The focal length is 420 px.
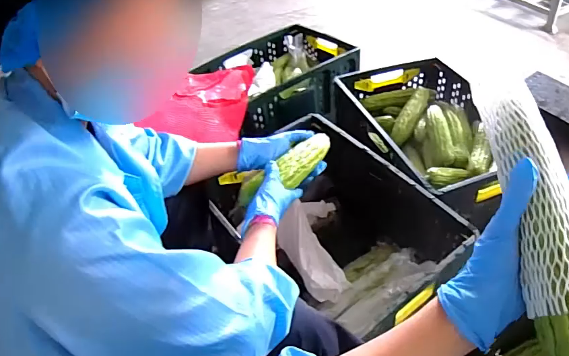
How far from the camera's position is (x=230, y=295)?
45.3 centimetres

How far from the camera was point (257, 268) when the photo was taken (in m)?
0.521

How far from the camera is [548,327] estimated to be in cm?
25.9

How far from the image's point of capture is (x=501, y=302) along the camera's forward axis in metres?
0.295

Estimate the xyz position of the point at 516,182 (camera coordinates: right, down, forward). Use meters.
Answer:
(0.189, -0.002, 0.307)

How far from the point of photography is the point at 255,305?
472 millimetres

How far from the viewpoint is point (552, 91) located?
4.877 feet

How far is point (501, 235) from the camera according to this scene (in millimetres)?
304

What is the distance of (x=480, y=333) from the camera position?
0.965 feet

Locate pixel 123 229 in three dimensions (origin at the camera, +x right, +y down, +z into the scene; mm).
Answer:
(-147, 36, 352)

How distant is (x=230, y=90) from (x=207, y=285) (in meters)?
0.663

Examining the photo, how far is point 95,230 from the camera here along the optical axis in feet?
1.089

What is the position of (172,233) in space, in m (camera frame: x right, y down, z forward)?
(-0.226, 0.098, 0.806)
